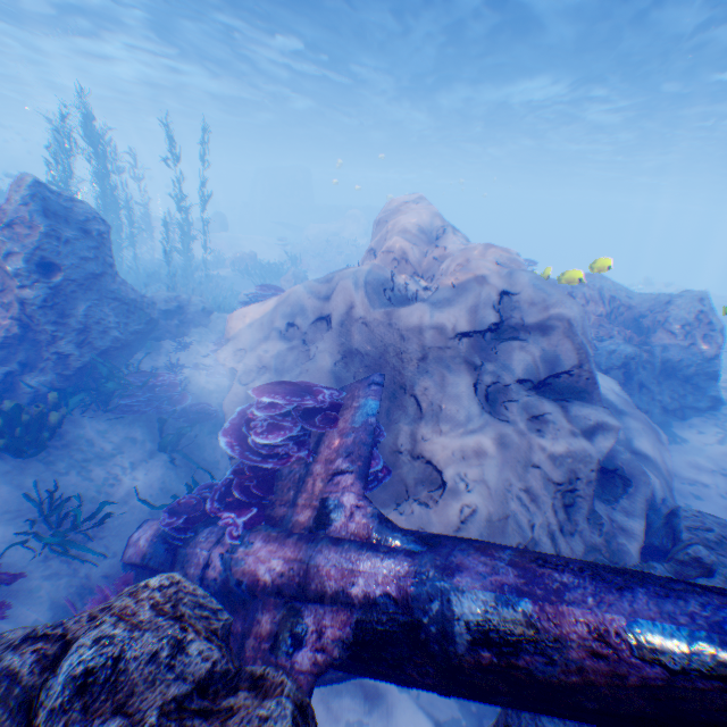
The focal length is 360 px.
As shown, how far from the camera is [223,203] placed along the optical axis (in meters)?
51.8

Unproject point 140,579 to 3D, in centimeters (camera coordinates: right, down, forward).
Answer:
(-315, 306, 514)

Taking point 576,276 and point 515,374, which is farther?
point 576,276

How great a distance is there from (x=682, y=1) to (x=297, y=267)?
68.6 ft

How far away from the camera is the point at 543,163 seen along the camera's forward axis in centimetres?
3975

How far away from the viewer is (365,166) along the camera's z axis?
2146 inches

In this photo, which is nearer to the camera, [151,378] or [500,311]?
[500,311]

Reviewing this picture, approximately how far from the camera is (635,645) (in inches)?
74.1

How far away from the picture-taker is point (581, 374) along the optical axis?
5621mm

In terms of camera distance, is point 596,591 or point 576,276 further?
point 576,276

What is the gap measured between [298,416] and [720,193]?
2639 inches

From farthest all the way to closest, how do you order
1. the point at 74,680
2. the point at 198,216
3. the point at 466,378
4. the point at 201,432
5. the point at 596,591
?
1. the point at 198,216
2. the point at 201,432
3. the point at 466,378
4. the point at 596,591
5. the point at 74,680

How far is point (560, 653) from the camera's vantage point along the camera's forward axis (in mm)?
2061

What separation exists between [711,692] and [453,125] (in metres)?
35.1

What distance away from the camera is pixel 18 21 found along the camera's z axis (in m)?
19.0

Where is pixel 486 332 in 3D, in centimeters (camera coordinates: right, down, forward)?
(203, -51, 598)

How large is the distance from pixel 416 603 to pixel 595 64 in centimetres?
2426

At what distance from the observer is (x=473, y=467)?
472 centimetres

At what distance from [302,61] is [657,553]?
26.0 m

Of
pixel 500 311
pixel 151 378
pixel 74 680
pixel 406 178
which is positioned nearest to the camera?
pixel 74 680

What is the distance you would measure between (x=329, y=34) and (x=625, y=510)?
22.0m

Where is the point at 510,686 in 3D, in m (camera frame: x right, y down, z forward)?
(0.92, 2.02, 2.28)

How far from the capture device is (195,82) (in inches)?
1007
